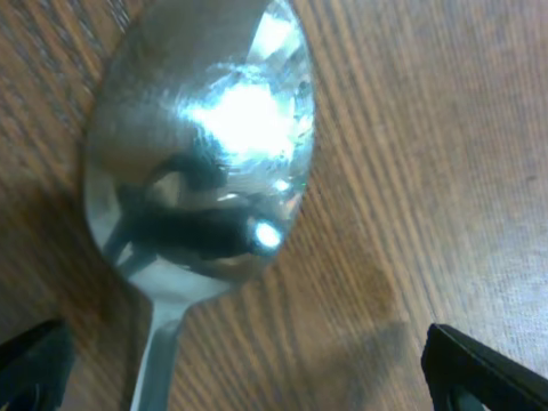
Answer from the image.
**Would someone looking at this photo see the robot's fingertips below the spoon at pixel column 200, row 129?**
Yes.

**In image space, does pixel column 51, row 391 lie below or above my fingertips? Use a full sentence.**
In the image, pixel column 51, row 391 is below the fingertips.

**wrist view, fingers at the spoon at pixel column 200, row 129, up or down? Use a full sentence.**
As shown by the wrist cam, the gripper reaches the spoon in aim by moving up.

